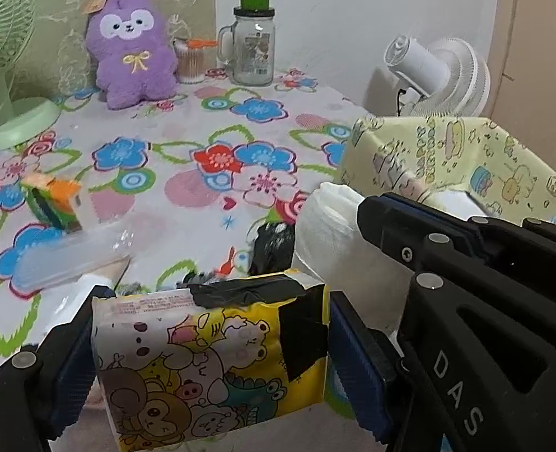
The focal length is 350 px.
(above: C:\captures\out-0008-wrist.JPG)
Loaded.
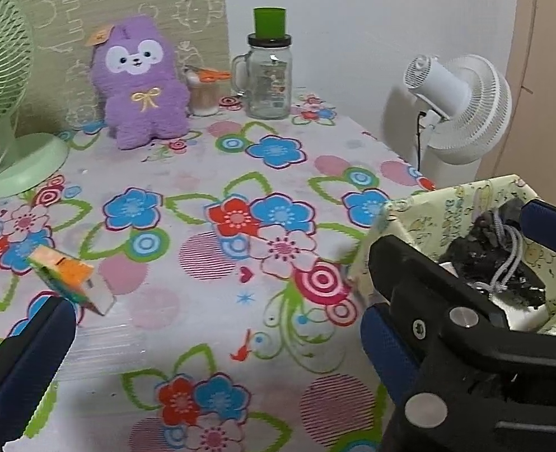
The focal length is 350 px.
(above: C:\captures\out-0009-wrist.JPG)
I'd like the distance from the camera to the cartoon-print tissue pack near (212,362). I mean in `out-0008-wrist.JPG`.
That's 9.1 cm.
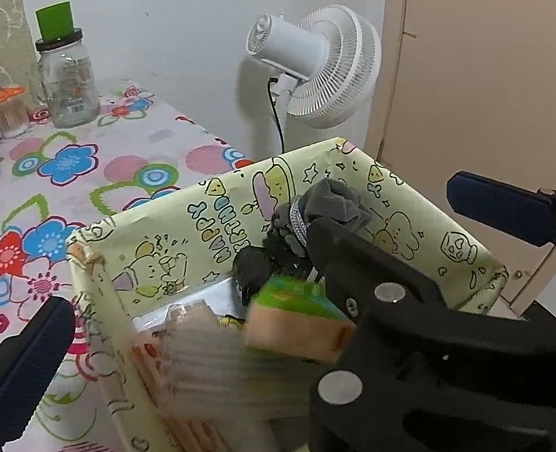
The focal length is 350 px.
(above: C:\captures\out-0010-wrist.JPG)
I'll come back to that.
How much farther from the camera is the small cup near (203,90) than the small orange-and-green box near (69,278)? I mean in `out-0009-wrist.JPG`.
Depth difference is 30.5 cm.
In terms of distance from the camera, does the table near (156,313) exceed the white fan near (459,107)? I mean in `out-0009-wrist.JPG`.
No
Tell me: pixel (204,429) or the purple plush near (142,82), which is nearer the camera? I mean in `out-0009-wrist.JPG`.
Pixel (204,429) is closer to the camera.
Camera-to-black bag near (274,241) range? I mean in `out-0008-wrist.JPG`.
It's roughly 25.4 cm from the lens.
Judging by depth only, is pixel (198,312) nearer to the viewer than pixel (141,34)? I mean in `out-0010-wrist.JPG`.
Yes
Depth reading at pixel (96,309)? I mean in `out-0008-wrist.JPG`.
Approximately 8.3 cm.
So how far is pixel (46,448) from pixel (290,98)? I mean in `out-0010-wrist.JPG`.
I get 73.4 cm.
